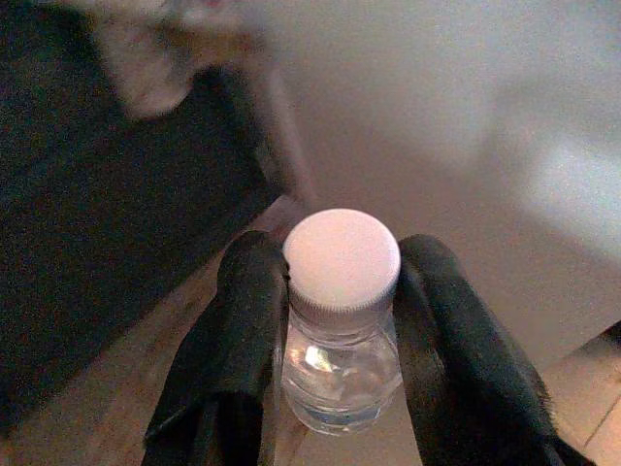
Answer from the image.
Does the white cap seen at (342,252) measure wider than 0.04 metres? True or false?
false

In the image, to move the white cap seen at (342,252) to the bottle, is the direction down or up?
down

